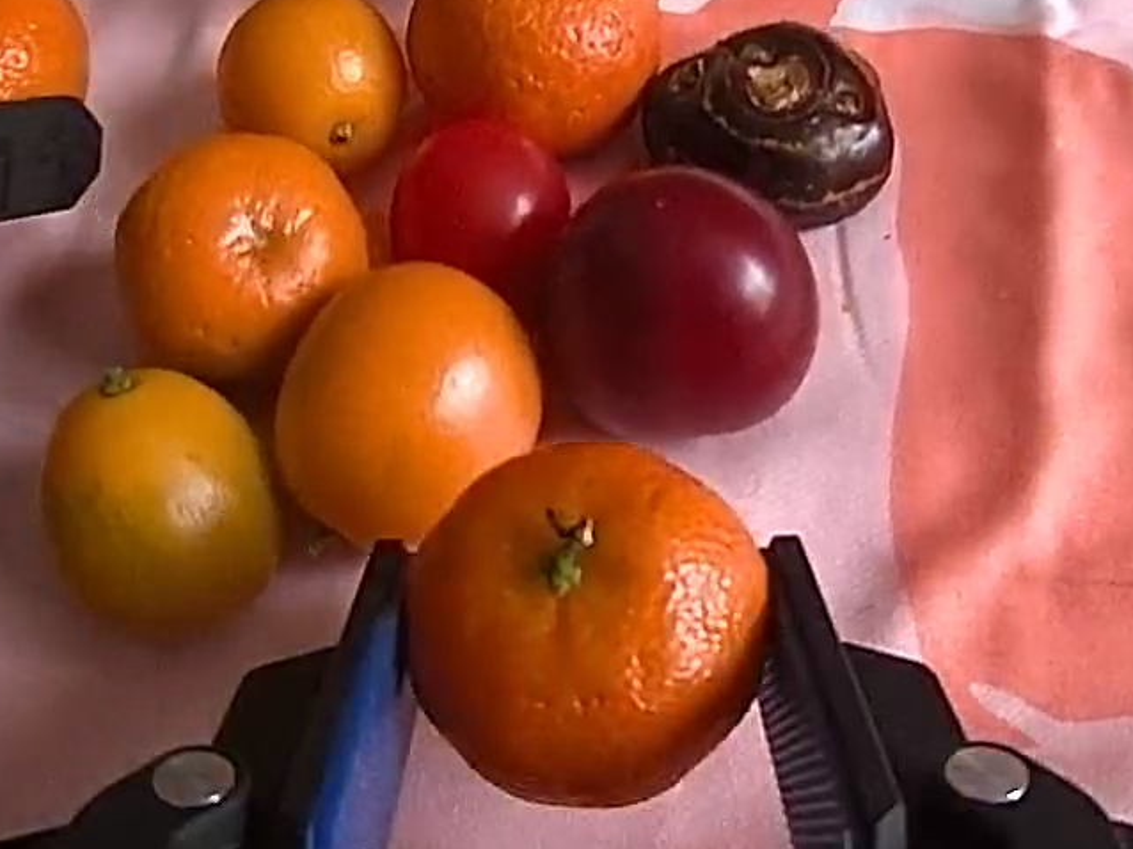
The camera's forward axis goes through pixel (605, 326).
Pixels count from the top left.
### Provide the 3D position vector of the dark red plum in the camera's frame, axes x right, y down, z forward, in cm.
1.2, 0.1, 14.4

